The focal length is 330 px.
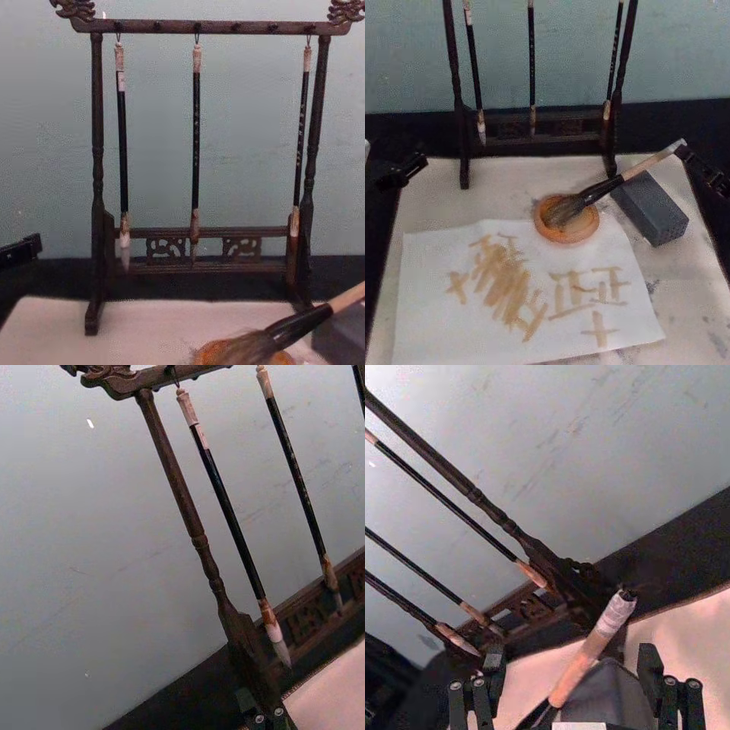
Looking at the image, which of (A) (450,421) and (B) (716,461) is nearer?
(B) (716,461)

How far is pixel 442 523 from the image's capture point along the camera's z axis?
22.96 inches

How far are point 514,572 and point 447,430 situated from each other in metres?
0.270

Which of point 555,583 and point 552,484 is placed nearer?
point 555,583

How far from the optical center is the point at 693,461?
374 millimetres

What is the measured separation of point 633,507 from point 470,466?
0.238 m

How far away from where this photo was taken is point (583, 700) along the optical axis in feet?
0.806

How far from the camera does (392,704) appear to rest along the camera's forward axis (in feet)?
3.345

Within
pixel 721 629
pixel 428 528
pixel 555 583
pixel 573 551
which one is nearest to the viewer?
pixel 721 629

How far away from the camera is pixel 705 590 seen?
29.3cm

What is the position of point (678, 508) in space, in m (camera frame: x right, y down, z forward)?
(0.167, -0.050, 0.420)

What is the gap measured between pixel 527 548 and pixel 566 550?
228 mm

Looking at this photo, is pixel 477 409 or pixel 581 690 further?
pixel 477 409

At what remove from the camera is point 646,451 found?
385mm

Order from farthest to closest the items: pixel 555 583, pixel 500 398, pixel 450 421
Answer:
pixel 450 421, pixel 500 398, pixel 555 583

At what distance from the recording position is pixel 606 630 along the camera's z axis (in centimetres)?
21.1

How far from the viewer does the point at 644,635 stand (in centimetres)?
31.5

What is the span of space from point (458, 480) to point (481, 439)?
0.181 meters

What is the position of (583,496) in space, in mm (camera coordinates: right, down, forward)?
(49, -70, 454)

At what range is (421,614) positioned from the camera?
44.9cm

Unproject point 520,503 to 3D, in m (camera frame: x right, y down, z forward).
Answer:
(-0.039, -0.066, 0.497)

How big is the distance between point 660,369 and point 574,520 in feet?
0.730

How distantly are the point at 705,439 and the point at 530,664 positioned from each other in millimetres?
359
